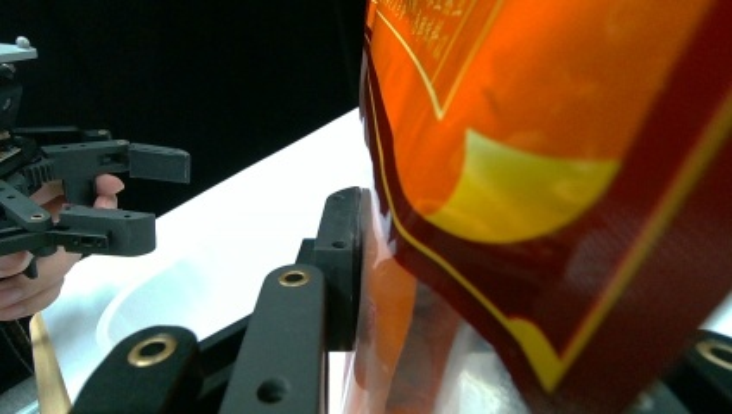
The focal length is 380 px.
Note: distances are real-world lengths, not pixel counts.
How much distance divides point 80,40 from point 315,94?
2.184 ft

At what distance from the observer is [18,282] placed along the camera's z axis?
221 millimetres

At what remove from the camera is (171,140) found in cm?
103.8

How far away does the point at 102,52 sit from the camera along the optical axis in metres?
0.878

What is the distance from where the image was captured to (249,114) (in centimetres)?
116.8

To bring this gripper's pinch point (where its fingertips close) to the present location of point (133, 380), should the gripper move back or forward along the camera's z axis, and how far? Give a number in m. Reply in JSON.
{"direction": "back", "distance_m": 0.059}

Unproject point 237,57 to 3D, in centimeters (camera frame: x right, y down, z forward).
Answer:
(-37.5, -43.8, 109.7)

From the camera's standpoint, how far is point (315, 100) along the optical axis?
4.341 feet

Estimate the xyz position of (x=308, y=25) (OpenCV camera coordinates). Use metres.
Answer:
(-0.188, -0.598, 1.229)

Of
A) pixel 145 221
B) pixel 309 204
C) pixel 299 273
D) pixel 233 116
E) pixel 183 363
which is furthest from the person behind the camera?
pixel 233 116

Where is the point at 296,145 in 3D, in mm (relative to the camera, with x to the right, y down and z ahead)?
(-92, -81, 499)

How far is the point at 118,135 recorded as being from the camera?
946mm

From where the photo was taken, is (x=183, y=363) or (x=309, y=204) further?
(x=309, y=204)

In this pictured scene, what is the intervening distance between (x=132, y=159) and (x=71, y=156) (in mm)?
34

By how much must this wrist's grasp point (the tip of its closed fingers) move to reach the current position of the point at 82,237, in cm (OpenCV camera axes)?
(-14.5, 0.8, 6.6)

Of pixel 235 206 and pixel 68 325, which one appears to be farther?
pixel 235 206

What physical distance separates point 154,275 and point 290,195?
215 millimetres

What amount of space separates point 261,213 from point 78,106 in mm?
798

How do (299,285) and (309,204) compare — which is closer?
(299,285)

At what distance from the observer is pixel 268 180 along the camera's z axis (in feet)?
1.415

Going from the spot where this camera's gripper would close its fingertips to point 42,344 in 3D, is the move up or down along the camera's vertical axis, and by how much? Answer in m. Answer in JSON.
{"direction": "down", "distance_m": 0.101}

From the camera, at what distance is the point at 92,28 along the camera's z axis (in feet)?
2.803

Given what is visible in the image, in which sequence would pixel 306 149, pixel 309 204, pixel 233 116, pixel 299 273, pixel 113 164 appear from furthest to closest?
pixel 233 116 > pixel 306 149 > pixel 309 204 > pixel 113 164 > pixel 299 273

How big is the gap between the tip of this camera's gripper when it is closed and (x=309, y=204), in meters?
0.262

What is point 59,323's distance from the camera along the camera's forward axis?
297 millimetres

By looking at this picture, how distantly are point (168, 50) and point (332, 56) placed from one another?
0.546 meters

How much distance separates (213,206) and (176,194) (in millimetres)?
781
